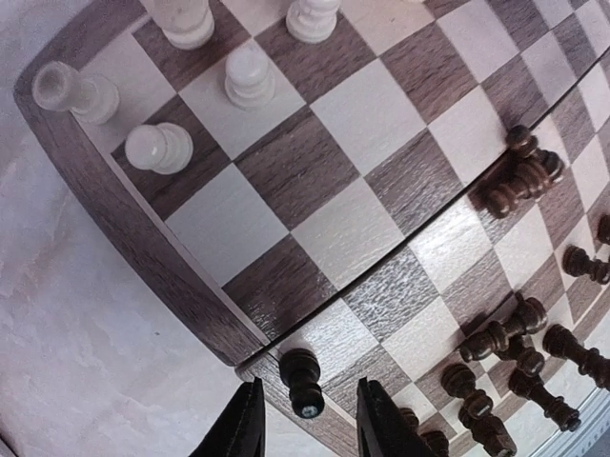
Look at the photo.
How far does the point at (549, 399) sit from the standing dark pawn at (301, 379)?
Best guess: 4.9 inches.
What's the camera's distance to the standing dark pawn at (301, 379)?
I'd say 4.2 inches.
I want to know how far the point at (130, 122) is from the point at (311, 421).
Best guess: 5.4 inches.
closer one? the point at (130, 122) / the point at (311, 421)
It looks like the point at (130, 122) is nearer.
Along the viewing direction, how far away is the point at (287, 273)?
Close to 4.5 inches.
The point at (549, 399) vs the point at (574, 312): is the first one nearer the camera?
Yes
